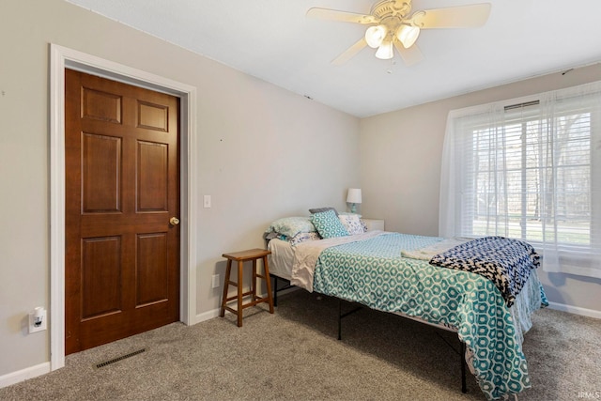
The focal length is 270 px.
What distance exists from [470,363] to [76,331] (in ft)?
8.71

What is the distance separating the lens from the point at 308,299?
321 cm

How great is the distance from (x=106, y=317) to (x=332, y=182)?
10.0 feet

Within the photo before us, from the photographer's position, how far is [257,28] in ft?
7.11

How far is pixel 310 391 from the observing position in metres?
1.65

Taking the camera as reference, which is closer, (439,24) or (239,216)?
(439,24)

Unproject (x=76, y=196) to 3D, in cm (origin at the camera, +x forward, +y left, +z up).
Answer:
(201, 165, 3)

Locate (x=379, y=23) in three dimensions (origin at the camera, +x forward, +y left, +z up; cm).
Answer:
(176, -51, 114)

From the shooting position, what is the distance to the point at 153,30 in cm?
222

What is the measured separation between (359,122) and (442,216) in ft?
6.66

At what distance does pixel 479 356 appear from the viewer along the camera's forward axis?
1474mm

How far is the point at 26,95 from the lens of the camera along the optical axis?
5.73 feet

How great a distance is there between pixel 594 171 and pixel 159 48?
4.24 meters

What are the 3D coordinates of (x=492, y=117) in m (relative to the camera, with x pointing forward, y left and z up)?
(3.24, -2.29, 0.99)

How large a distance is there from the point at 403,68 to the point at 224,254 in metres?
2.64

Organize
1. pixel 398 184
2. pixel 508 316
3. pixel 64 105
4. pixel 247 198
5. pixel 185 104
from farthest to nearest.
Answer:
pixel 398 184 > pixel 247 198 > pixel 185 104 > pixel 64 105 > pixel 508 316

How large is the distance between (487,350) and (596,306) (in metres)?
2.31

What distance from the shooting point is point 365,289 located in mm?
2055

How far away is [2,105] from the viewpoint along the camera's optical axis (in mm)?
1671

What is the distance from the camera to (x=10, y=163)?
1695 mm

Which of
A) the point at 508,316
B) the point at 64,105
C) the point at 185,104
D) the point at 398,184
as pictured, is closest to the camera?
the point at 508,316

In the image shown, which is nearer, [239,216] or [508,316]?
[508,316]

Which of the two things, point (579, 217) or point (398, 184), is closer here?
point (579, 217)
